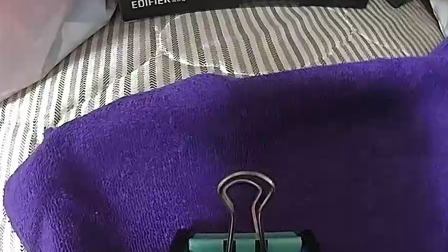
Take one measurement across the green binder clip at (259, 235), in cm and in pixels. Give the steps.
Real size ≈ 3.9 cm
Endpoints: (192, 235), (298, 235)
Size in the image = 298 - 192 = 106 px
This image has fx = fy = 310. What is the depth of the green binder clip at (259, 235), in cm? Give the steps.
Depth = focal length × real size / size in the image = 310 × 3.9 / 106 = 11.4 cm
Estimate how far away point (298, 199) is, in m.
0.141
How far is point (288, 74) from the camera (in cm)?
13.5
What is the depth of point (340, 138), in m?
0.154
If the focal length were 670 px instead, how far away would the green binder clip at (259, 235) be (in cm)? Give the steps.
Depth = focal length × real size / size in the image = 670 × 3.9 / 106 = 24.7 cm
